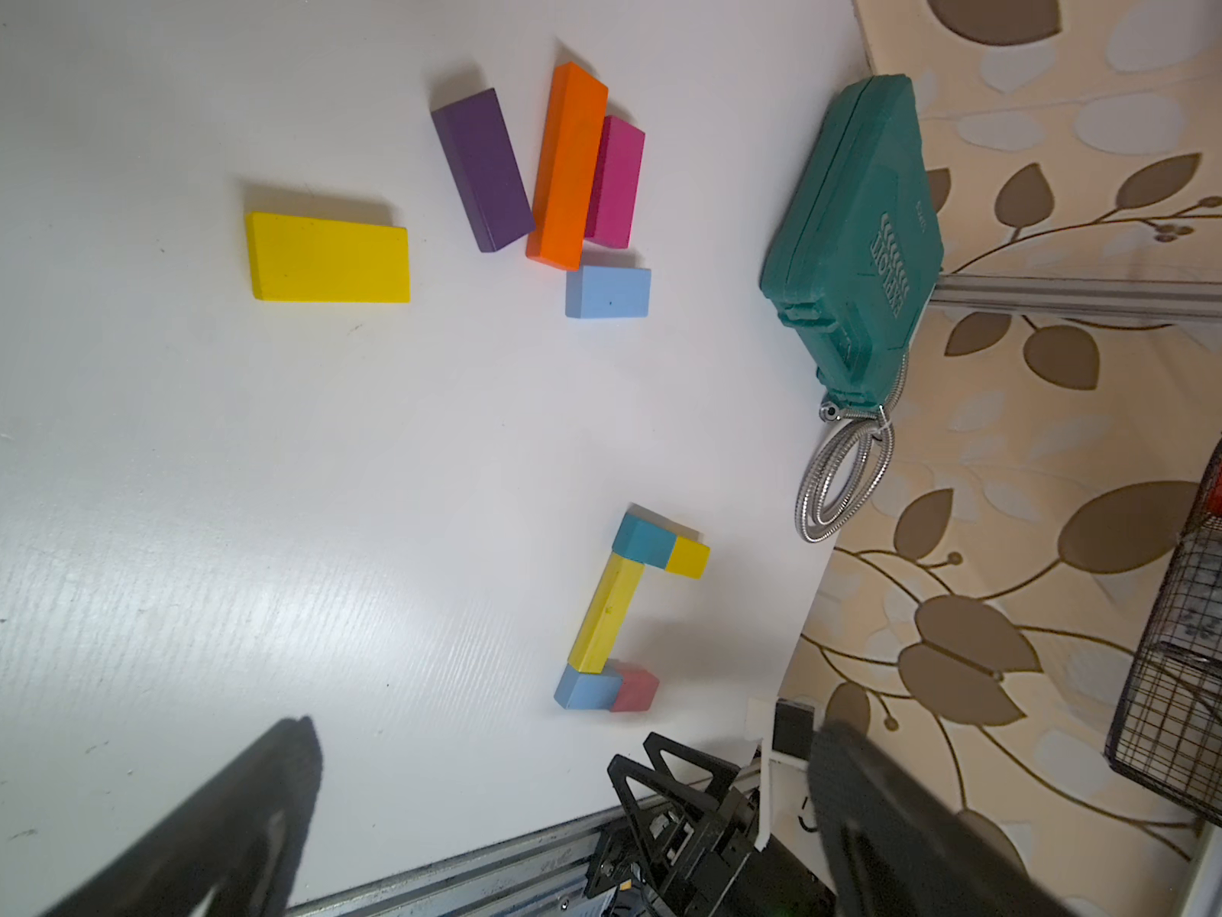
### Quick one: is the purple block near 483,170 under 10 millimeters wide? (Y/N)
N

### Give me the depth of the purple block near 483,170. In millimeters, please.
239

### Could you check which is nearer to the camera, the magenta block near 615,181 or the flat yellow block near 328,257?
flat yellow block

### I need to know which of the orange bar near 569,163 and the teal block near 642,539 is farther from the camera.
teal block

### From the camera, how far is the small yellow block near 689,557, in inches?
17.5

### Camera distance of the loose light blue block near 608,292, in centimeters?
30.6

